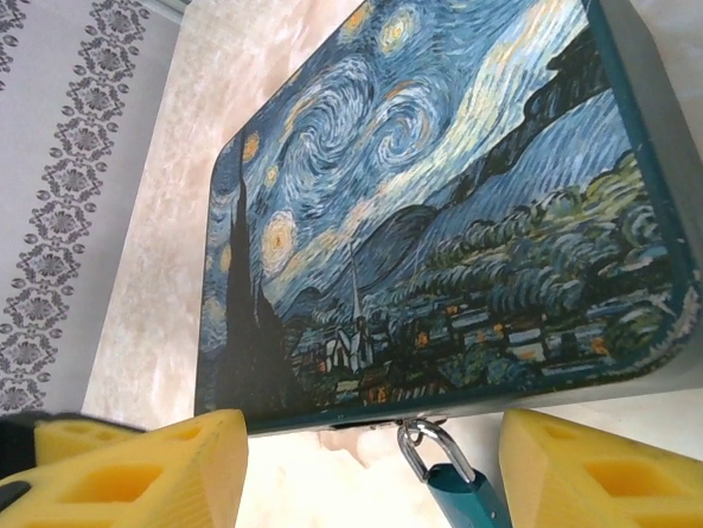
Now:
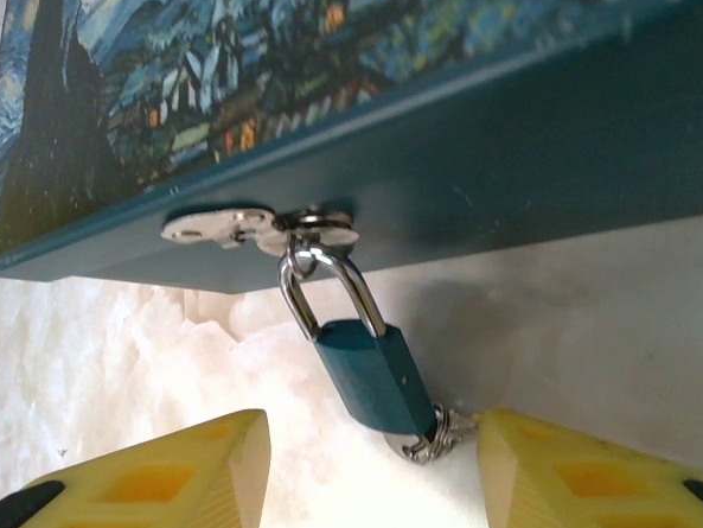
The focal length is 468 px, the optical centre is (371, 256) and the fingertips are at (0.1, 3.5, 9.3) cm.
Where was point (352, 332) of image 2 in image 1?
[451, 476]
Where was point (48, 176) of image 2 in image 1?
[251, 383]
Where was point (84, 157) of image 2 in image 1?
[277, 378]
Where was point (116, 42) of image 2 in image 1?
[291, 307]
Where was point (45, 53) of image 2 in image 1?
[239, 295]
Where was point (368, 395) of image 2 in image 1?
[468, 525]
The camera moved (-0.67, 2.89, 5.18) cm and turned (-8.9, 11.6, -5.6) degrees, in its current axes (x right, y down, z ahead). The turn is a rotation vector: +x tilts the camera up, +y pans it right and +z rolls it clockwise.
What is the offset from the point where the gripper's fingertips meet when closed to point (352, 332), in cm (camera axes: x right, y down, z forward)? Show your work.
In image 1: (451, 476)
Lens distortion: small
Corrected for the turn = (451, 476) rotated by (8.9, -11.6, 5.6) degrees = (337, 393)
Parallax in y = 393 - 332 = 61 px
Pixels from centre = 393 - 256 = 137 px
Depth = (focal length * move down - pixels from centre * move ahead) / parallax = (468 * 2.89 - 137 * 5.18) / 61 = (1352.52 - 709.66) / 61 = 642.86 / 61 = 10.5 cm
Right of the camera = (x - centre x) * depth / focal length = (352 - 371) * 10.5 / 468 = -0.4 cm
Down from the camera = (y - centre y) * depth / focal length = (332 - 256) * 10.5 / 468 = 1.7 cm
From the fingertips = (right, down, depth) - fingertips = (-0.4, 1.7, 10.5) - (0.1, 3.5, 9.3) = (-0.5, -1.8, 1.2) cm
Is that point where the fingertips would close? no
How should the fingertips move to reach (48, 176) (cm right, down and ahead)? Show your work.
In image 1: (251, 383)
Lens distortion: small
Corrected for the turn = (251, 383) rotated by (8.9, -11.6, 5.6) degrees = (139, 297)
Parallax in y = 297 - 176 = 121 px
Pixels from centre = 297 - 256 = 41 px
Depth = (focal length * move down - pixels from centre * move ahead) / parallax = (468 * 2.89 - 41 * 5.18) / 121 = (1352.52 - 212.38) / 121 = 1140.14 / 121 = 9.4 cm
Right of the camera = (x - centre x) * depth / focal length = (48 - 371) * 9.4 / 468 = -6.5 cm
Down from the camera = (y - centre y) * depth / focal length = (176 - 256) * 9.4 / 468 = -1.6 cm
From the fingertips = (right, down, depth) - fingertips = (-6.5, -1.6, 9.4) - (0.1, 3.5, 9.3) = (-6.6, -5.1, 0.1) cm
Is that point where the fingertips would close? no
